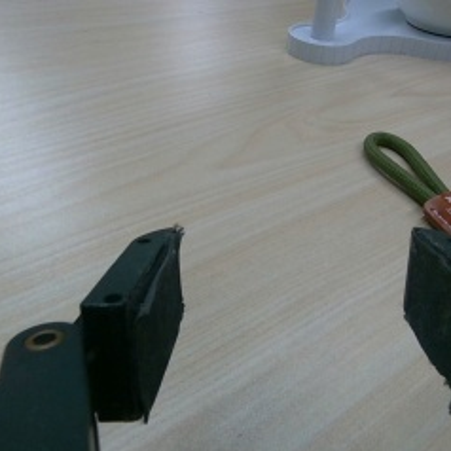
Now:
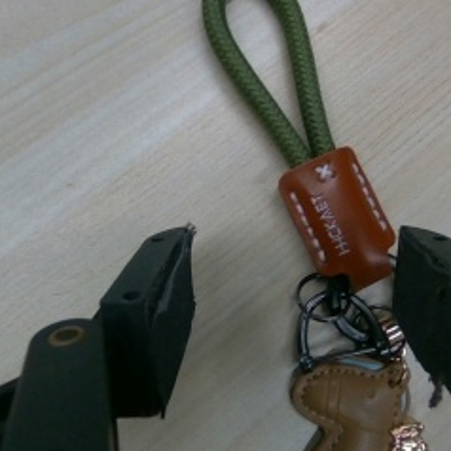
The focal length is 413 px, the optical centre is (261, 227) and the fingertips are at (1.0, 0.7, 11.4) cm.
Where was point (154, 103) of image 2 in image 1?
[342, 180]
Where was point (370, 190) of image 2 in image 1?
out of view
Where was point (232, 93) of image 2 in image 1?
[382, 179]
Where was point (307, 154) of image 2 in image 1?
[435, 197]
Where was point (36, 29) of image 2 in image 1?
[282, 153]
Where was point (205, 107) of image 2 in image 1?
[370, 184]
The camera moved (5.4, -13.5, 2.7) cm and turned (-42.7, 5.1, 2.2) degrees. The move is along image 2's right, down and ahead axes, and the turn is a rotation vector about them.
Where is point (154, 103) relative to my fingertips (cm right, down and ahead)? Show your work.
Same point in image 1: (342, 180)
Lens distortion: small
Corrected for the turn = (342, 180) rotated by (42.7, -5.1, -2.2) degrees = (323, -251)
Shift in y = -251 - 103 = -354 px
Pixels from centre = -251 - 227 = -478 px
Depth = (focal length × move down - pixels from centre × move ahead) / shift = (413 × (-13.5) - (-478) × 2.7) / (-354) = (-5575.5 - (-1290.6)) / (-354) = -4284.9 / (-354) = 12.1 cm
Right of the camera = (x - centre x) × depth / focal length = (154 - 261) × 12.1 / 413 = -3.1 cm
Down from the camera = (y - centre y) × depth / focal length = (103 - 227) × 12.1 / 413 = -3.6 cm
From the fingertips = (right, down, depth) - fingertips = (-3.1, -3.6, 12.1) - (1.0, 0.7, 11.4) = (-4.1, -4.3, 0.7) cm
Between the fingers? no
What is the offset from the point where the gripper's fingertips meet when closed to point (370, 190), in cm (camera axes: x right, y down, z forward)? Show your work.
Same point in image 1: out of view, so can't triangulate
Depth by eye ≈ 11.9 cm
Right of the camera = (x - centre x) × depth / focal length = (370 - 261) × 11.9 / 413 = 3.1 cm
Down from the camera = (y - centre y) × depth / focal length = (190 - 227) × 11.9 / 413 = -1.1 cm
From the fingertips = (right, down, depth) - fingertips = (3.1, -1.1, 11.9) - (1.0, 0.7, 11.4) = (2.1, -1.8, 0.5) cm
Between the fingers? maybe
